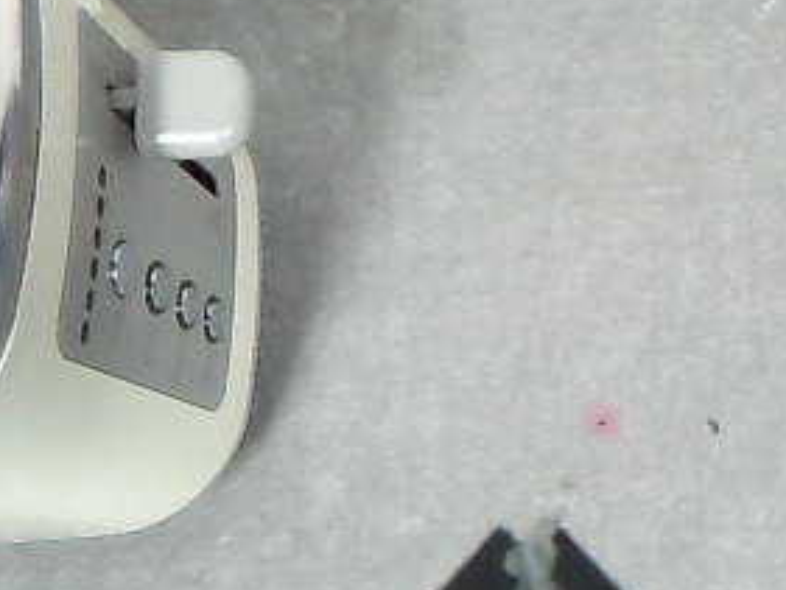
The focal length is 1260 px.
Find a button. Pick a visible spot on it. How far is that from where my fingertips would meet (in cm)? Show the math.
Where the fingertips would meet: pixel (549, 552), depth ≈ 13.4 cm
Button: pixel (191, 104), depth ≈ 30.5 cm
Forward = object depth - fingertip depth = 30.5 - 13.4 = 17.1 cm
Right of the fingertips ≈ -8.7 cm
Down from the fingertips ≈ -7.5 cm
Total distance = √(forward² + right² + down²) = √(17.1² + (-8.7)² + (-7.5)²) = 20.6 cm
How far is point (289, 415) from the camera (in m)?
0.427
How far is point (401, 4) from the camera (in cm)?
45.5
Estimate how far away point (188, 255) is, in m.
0.352
